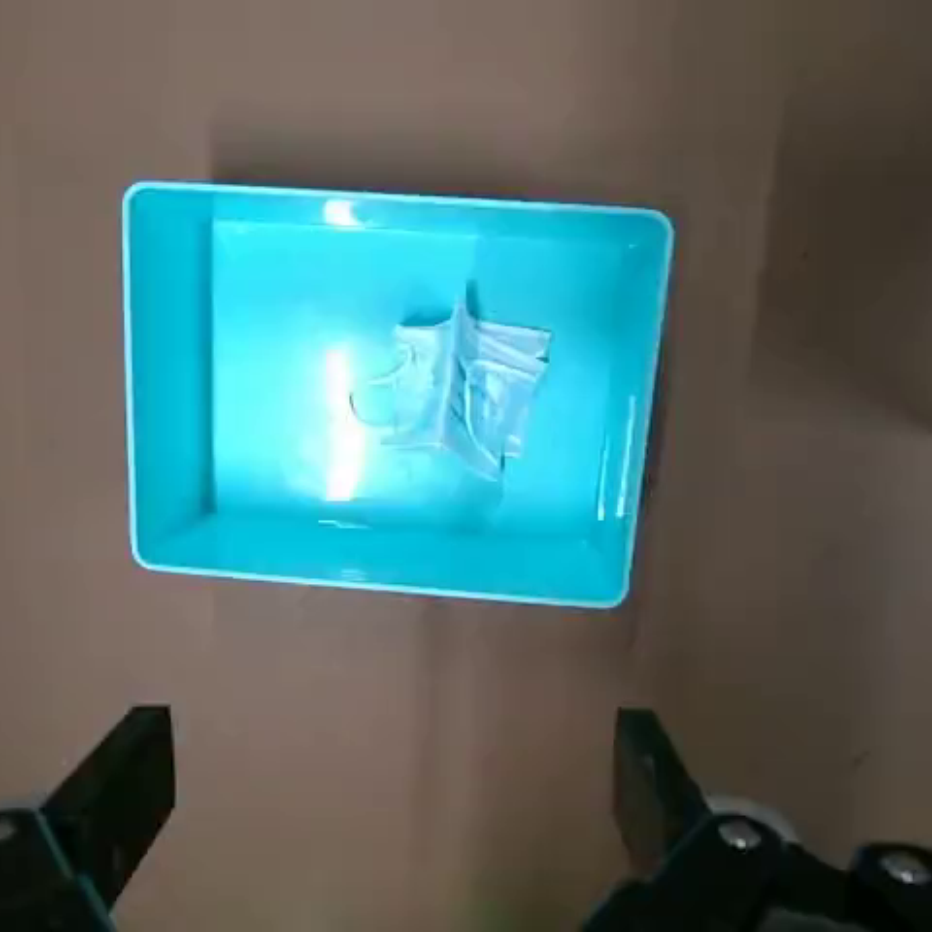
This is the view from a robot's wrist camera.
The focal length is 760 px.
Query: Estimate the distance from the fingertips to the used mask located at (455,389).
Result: The distance from the fingertips to the used mask located at (455,389) is 15.5 in.
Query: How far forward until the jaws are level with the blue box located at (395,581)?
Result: The along-axis distance from the fingertips to the blue box located at (395,581) works out to 12.8 in.
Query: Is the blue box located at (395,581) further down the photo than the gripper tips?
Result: No.
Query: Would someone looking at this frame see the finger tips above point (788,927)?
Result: Yes.
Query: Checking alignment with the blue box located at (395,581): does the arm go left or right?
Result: Relative to the gripper, the blue box located at (395,581) is on the left.
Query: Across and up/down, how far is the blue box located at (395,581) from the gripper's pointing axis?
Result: To line the gripper up with the blue box located at (395,581) in its own frame, it should move 1.0 in left and 2.3 in down.
